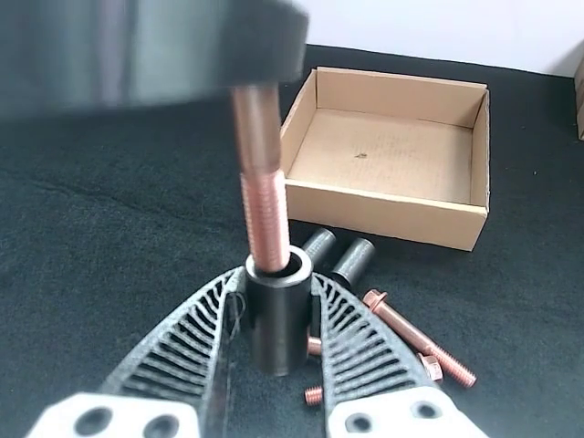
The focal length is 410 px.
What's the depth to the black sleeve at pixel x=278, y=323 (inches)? Maybe 4.7 inches.
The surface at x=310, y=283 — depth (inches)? Maybe 4.7 inches.
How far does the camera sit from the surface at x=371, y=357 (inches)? It's about 3.6 inches away.
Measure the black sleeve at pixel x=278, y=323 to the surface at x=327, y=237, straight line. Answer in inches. Around 7.2 inches, point to point.
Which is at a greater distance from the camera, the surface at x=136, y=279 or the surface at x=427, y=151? That's the surface at x=427, y=151.
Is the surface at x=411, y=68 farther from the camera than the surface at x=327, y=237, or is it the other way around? Probably the surface at x=411, y=68.
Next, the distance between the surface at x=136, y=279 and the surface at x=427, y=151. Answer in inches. Estimated: 10.3 inches.
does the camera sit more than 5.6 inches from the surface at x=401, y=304 yep
